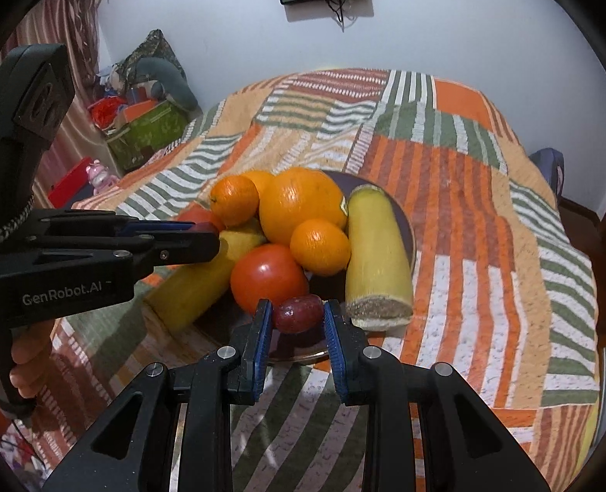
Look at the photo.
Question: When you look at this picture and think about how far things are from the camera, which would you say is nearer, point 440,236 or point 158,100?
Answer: point 440,236

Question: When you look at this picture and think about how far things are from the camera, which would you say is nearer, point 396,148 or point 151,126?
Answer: point 396,148

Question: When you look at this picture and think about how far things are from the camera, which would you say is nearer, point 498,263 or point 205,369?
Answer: point 205,369

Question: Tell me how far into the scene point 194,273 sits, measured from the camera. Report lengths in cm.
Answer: 14.1 centimetres

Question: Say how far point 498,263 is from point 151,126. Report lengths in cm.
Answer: 160.1 centimetres

